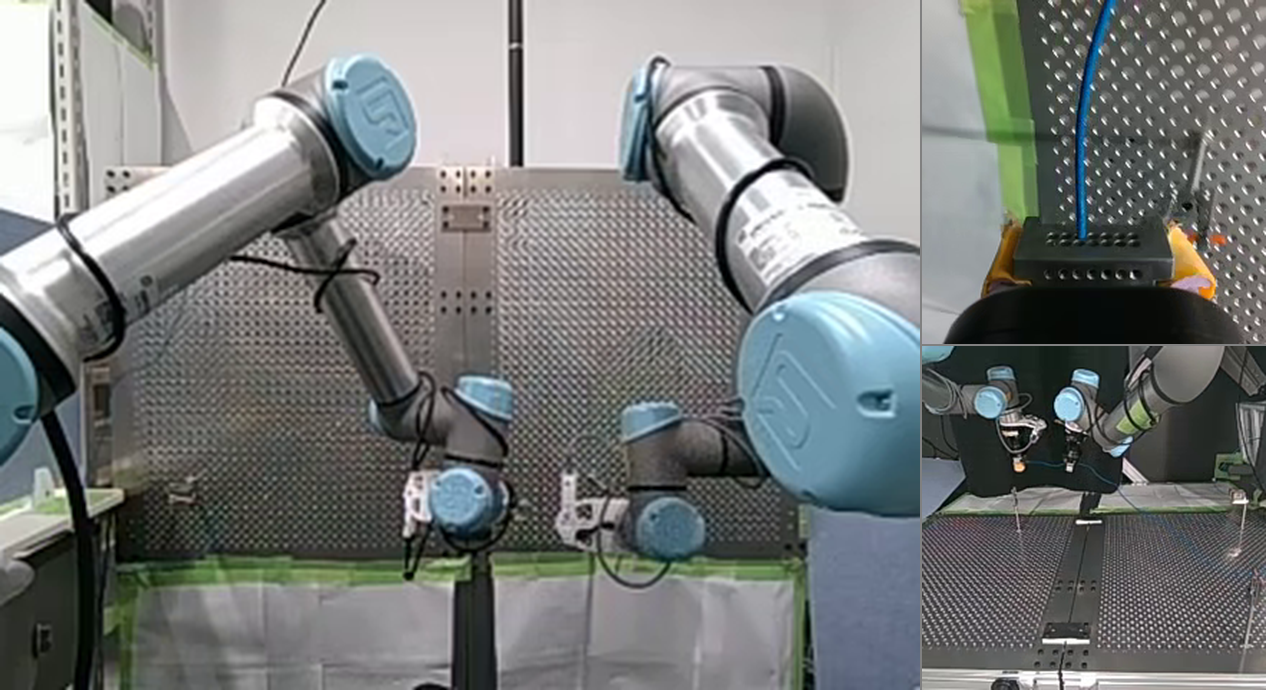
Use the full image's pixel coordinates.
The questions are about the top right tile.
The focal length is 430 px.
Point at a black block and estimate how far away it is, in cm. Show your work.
Position in the image: (1093, 248)
Edge pixels: (1015, 251), (1170, 251)
Span in pixels = 1170 - 1015 = 155 px
Actual span ≈ 4.0 cm
Distance from the camera = focal length · actual span / span in pixels = 430 · 4.0 / 155 = 11.1 cm
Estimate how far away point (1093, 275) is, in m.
0.11
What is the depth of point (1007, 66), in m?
0.39
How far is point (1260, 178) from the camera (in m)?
0.36
